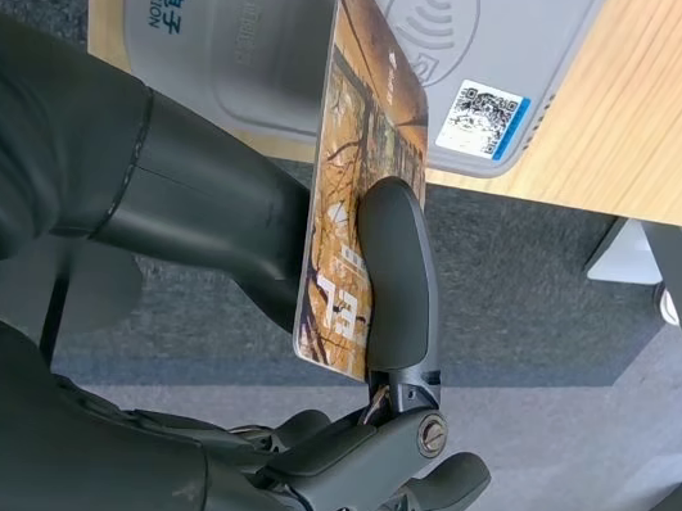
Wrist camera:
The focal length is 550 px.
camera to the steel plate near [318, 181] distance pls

Steel plate not visible

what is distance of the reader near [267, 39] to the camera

0.5 feet

